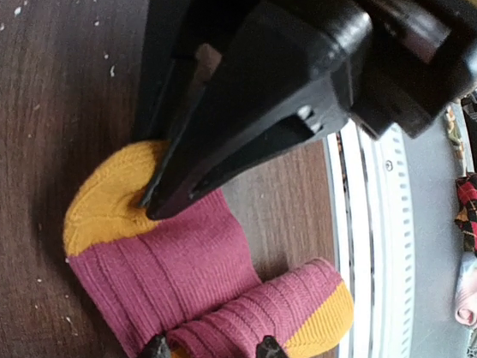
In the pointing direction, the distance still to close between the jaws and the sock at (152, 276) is 0.020 meters.
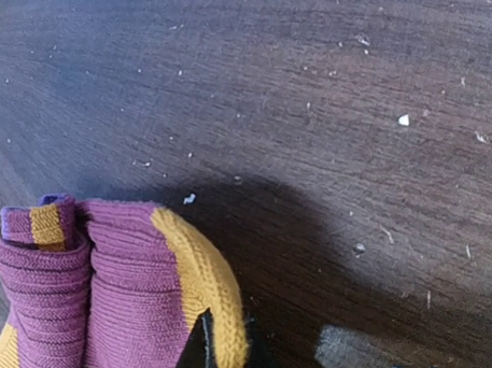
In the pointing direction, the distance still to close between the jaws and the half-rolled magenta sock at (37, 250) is 0.023 meters.
